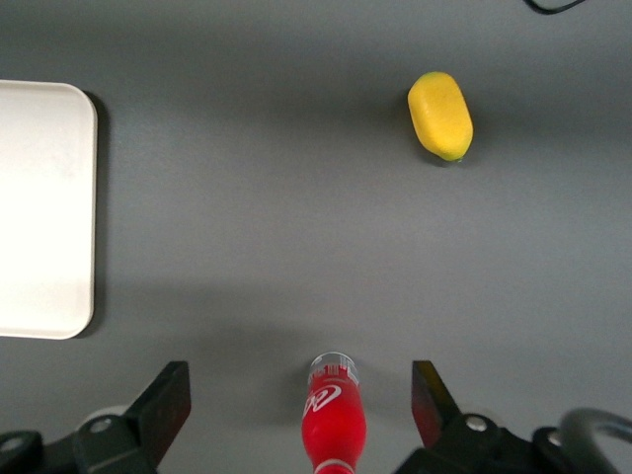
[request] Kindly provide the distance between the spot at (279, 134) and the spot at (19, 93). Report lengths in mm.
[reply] 277 millimetres
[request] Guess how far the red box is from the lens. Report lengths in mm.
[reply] red box not visible
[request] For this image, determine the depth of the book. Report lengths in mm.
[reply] not visible
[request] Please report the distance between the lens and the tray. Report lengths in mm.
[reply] 402 millimetres
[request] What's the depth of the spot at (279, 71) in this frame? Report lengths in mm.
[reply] 391 millimetres
